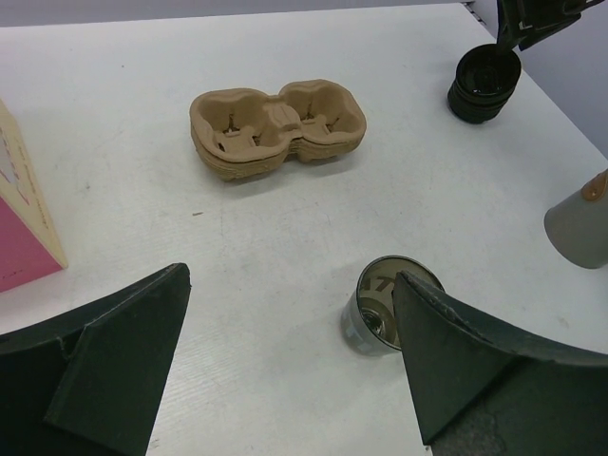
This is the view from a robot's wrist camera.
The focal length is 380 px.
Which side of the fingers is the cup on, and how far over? 9.3 centimetres right
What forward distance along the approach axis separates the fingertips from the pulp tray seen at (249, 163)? 23.2 centimetres
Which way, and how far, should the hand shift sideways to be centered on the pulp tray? 5.6 centimetres left
